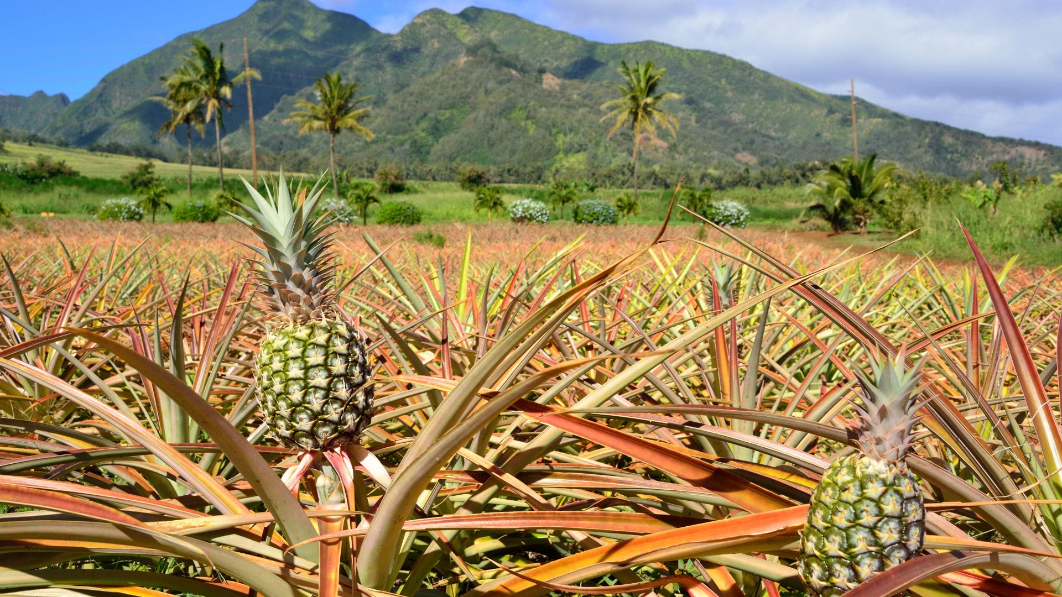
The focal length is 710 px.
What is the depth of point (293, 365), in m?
0.748
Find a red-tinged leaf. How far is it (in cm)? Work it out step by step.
Pixel: (536, 523)
Edges: (167, 527), (698, 518)
Span in the image = √((698 − 167)² + (527 − 518)²) = 531 px
Real span ≈ 55.3 cm
Depth = focal length × real span ÷ span in the image = 710 × 55.3 ÷ 531 = 73.9 cm
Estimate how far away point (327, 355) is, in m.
0.751
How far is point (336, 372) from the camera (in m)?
0.751
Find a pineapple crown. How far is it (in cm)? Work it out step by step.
Pixel: (291, 250)
Edges: (280, 173), (307, 320)
Span in the image = √((307 − 280)² + (320 − 173)²) = 149 px
Real span ≈ 16.0 cm
Depth = focal length × real span ÷ span in the image = 710 × 16.0 ÷ 149 = 76.2 cm
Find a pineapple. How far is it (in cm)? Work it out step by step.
Pixel: (305, 327)
Edges: (281, 174), (326, 448)
Span in the image = √((326 − 281)² + (448 − 174)²) = 278 px
Real span ≈ 29.7 cm
Depth = focal length × real span ÷ span in the image = 710 × 29.7 ÷ 278 = 75.9 cm
